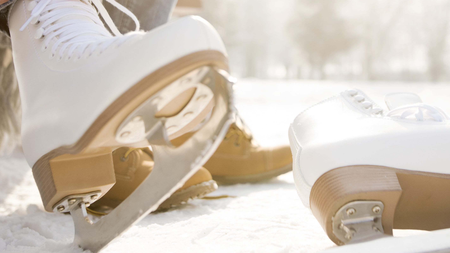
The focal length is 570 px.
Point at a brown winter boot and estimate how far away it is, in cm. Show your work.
Position in the image: (139, 172)
Opposite edges: (115, 180), (217, 184)
Span in pixels = √((217 - 115)² + (184 - 180)²) = 102 px
Physical span ≈ 11.8 cm
Depth = focal length · physical span / span in pixels = 570 · 11.8 / 102 = 65.9 cm
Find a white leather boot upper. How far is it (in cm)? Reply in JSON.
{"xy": [400, 139], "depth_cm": 47.2}
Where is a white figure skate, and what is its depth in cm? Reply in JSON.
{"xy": [438, 180], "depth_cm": 46.6}
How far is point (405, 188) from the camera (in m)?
0.468
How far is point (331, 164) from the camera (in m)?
0.462
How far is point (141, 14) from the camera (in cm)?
81.0
